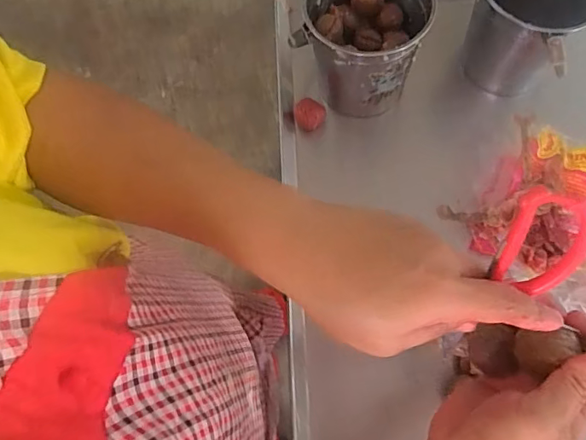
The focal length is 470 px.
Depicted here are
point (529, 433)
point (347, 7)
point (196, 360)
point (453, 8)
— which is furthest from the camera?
point (453, 8)

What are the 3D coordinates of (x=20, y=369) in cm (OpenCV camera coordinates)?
(-11.0, 6.0, 20.8)

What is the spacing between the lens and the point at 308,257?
9.30 inches

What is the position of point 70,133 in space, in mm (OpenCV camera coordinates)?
(-125, -50, 277)

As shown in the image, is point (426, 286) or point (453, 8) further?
point (453, 8)

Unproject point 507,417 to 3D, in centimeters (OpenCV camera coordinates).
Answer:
(11.9, 10.8, 26.0)

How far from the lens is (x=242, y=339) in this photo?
16.28 inches

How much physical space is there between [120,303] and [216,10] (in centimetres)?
154.5

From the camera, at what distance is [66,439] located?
0.209m

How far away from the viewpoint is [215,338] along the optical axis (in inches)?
14.14

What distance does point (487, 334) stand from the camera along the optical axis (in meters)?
0.307

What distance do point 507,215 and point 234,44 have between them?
1.366 m

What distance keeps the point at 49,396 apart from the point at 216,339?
15.1 centimetres

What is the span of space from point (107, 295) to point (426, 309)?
16.6 centimetres

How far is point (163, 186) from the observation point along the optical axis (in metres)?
0.264

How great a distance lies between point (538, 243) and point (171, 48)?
4.874 feet

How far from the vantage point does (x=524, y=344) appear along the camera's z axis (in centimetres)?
28.2

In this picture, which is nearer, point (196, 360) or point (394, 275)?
point (394, 275)

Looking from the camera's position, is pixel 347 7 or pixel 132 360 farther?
pixel 347 7

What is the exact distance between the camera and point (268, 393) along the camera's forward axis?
20.58 inches

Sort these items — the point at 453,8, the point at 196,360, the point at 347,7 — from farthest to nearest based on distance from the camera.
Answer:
the point at 453,8
the point at 347,7
the point at 196,360

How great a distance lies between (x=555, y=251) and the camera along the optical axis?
47.8cm

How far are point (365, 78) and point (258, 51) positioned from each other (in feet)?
4.107
